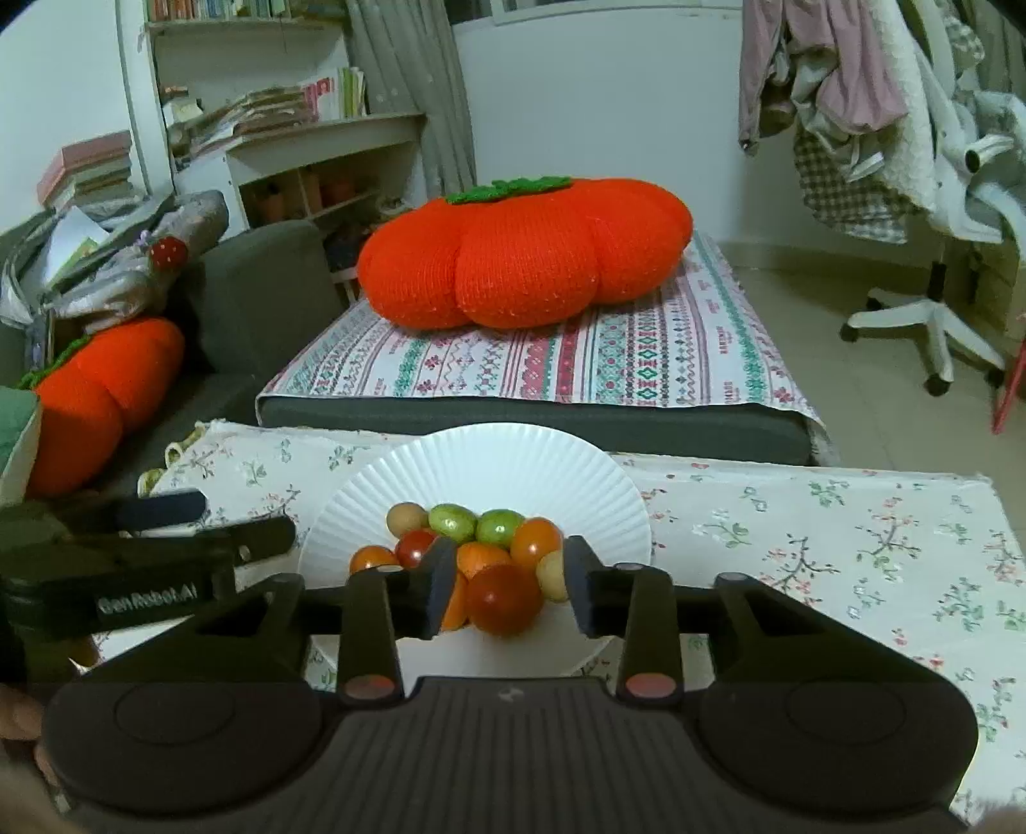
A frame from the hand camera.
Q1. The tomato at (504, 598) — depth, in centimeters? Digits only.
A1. 23.3

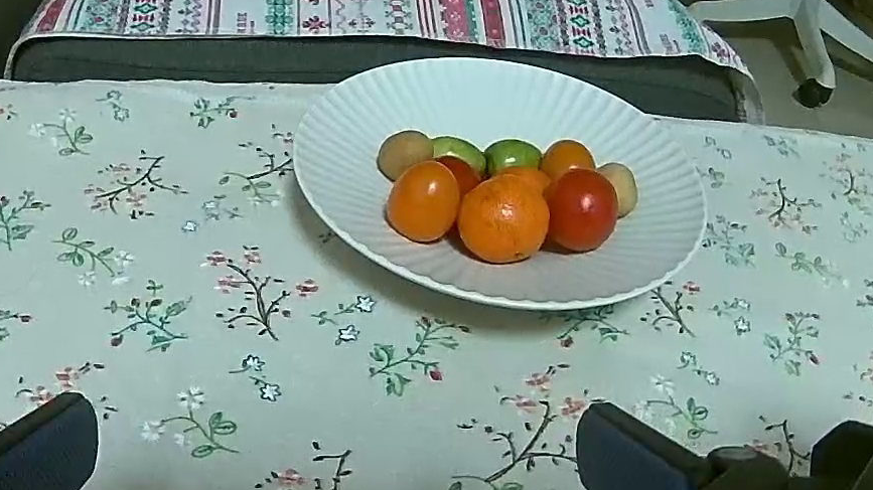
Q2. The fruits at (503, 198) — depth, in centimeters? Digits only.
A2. 33.8

